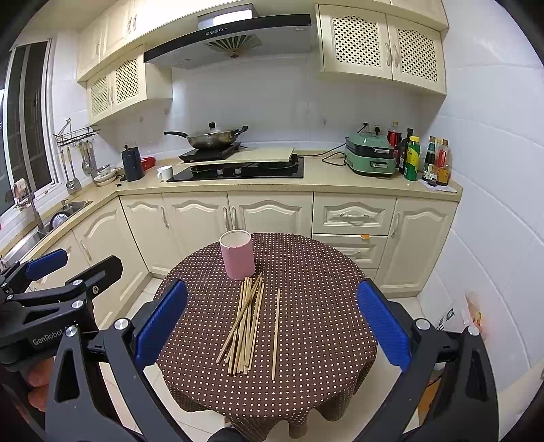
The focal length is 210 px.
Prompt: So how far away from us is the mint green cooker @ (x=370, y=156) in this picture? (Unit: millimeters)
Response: 909

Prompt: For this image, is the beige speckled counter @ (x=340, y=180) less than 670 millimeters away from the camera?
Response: no

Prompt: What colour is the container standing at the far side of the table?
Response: The container is pink.

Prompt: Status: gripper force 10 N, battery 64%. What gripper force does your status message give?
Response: 10 N

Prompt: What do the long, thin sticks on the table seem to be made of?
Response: Wood

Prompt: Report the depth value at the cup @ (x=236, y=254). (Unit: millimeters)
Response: 494

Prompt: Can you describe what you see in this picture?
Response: I see a kitchen with cream cabinets along the walls, a wok on the stove, and a cloth-covered table in the middle holding a pink container and some wooden sticks, with my black and blue grippers in front.

